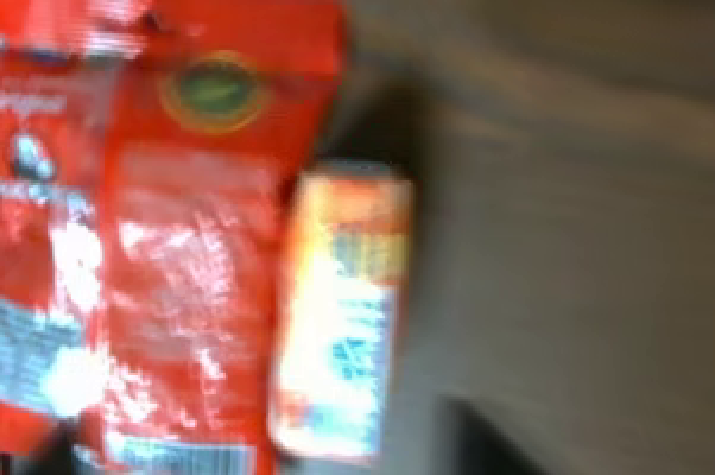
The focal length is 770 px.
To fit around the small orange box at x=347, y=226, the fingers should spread 1 inch.
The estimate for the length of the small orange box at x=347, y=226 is 3 inches.
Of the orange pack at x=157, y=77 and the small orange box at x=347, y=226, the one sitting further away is the orange pack.
